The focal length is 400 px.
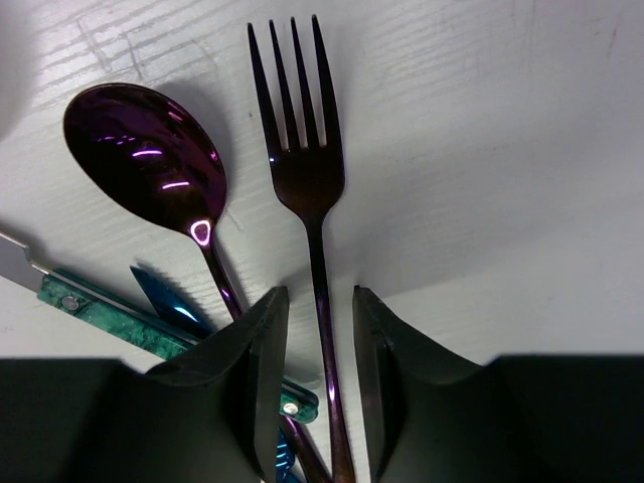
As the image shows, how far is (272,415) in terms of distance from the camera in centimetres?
9.9

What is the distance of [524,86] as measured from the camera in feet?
0.378

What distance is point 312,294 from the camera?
0.483 feet

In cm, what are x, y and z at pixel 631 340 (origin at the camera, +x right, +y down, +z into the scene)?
(12.3, 4.0, 15.5)

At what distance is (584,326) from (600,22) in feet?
0.349

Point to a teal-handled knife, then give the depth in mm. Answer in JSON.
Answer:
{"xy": [111, 311], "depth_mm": 142}

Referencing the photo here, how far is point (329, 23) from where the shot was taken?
10.9cm

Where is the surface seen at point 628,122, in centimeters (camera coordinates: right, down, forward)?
(9.4, -3.6, 11.9)

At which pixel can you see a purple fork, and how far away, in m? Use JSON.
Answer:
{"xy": [307, 181], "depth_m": 0.125}

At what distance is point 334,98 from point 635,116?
9.1 cm

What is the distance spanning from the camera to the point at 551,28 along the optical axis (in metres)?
0.109

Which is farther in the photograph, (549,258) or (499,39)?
(549,258)

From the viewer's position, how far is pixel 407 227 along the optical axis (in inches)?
5.33

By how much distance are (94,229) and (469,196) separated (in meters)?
0.128

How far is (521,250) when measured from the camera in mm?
138

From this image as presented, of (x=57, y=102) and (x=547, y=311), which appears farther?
(x=547, y=311)

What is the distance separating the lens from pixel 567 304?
148 millimetres

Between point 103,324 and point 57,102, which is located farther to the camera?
point 103,324

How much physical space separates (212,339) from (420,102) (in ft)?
0.289
